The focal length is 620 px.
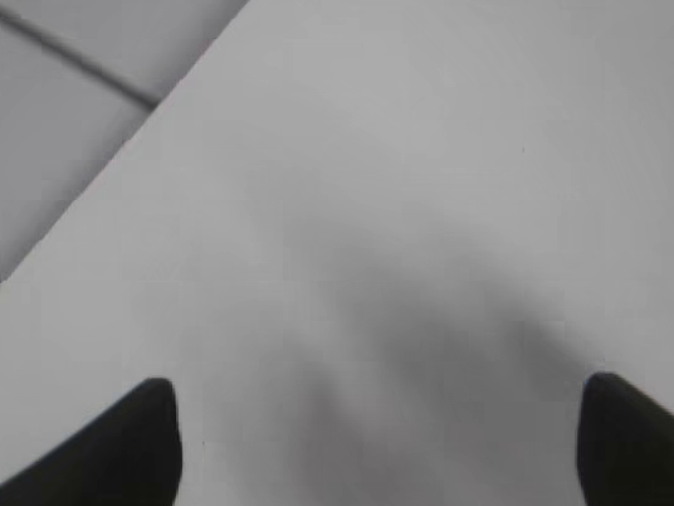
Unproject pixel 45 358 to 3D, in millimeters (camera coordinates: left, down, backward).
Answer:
(152, 55, -334)

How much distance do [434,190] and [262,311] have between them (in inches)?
3.61

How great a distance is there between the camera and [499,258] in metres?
0.226

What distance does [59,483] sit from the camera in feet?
0.281

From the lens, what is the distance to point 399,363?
234 mm

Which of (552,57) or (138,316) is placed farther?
(138,316)

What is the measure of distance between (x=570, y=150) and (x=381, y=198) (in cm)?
7.7

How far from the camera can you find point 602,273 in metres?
0.206

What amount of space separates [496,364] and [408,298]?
0.042 m

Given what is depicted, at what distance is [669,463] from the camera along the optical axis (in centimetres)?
8.5

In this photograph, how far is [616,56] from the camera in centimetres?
22.5

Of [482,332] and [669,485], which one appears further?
[482,332]

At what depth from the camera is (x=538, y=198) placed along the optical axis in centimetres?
22.4

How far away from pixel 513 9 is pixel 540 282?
116 millimetres

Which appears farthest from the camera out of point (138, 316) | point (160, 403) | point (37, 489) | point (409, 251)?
point (138, 316)

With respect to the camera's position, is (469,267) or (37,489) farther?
(469,267)

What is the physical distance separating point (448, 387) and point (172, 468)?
0.412ft

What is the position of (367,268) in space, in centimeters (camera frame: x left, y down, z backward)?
(-1.3, 0.6, -25.2)

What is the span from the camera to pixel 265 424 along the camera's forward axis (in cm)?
25.7

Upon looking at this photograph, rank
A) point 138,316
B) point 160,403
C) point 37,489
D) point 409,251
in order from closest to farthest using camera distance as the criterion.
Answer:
point 37,489
point 160,403
point 409,251
point 138,316

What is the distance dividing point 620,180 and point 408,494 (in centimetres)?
13.2

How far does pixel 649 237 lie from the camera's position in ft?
0.663

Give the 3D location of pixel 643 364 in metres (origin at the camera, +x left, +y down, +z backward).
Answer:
(-0.096, 0.035, -0.193)
